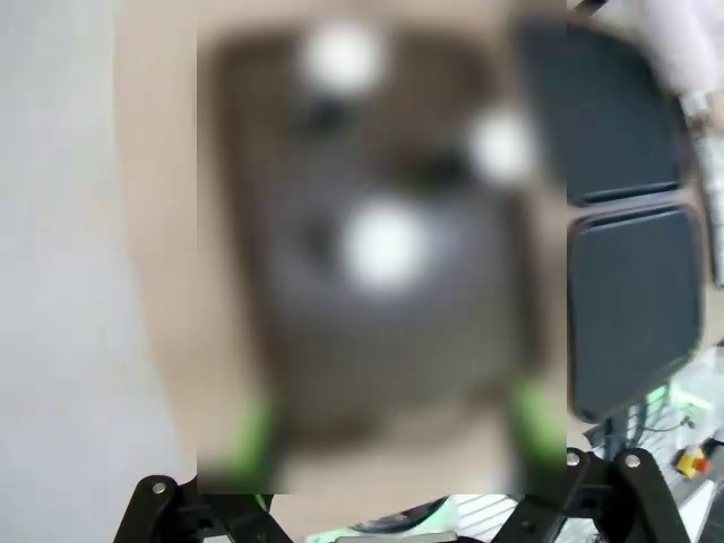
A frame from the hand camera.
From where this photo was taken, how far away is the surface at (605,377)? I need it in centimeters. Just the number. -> 46.3
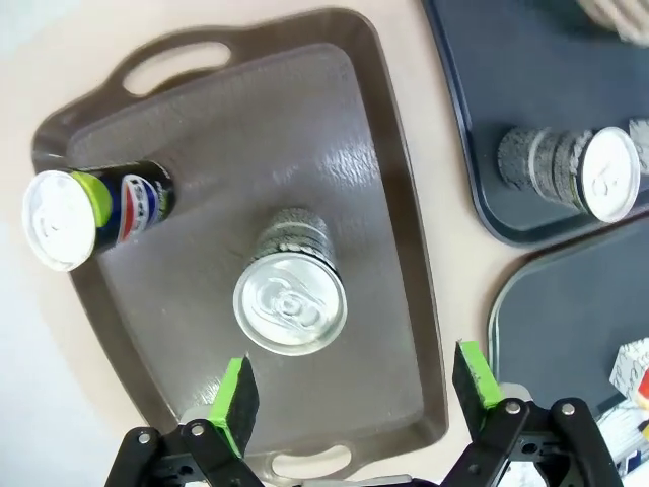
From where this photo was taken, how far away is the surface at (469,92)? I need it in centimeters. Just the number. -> 25.2
